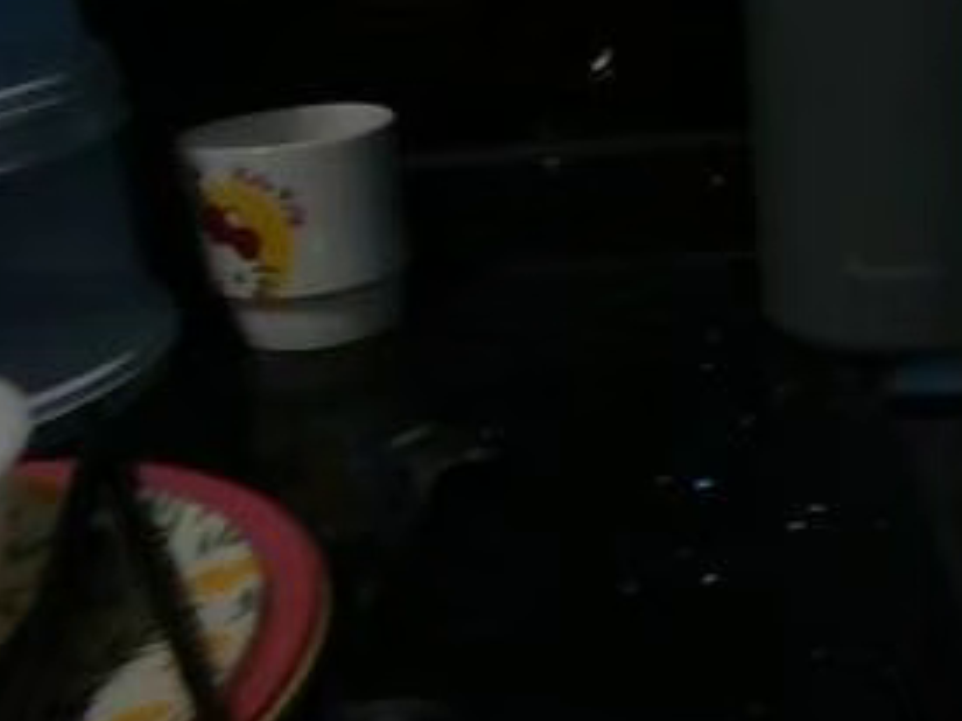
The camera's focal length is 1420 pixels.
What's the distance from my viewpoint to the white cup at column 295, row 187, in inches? 21.0 in.
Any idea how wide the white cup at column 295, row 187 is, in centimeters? The white cup at column 295, row 187: about 7.8 cm.
